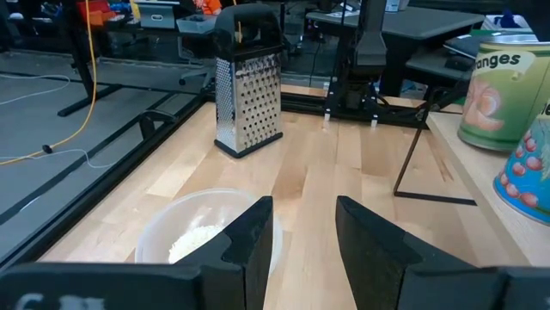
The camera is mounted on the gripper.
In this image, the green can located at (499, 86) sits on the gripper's right.
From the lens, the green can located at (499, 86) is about twenty-five centimetres away.
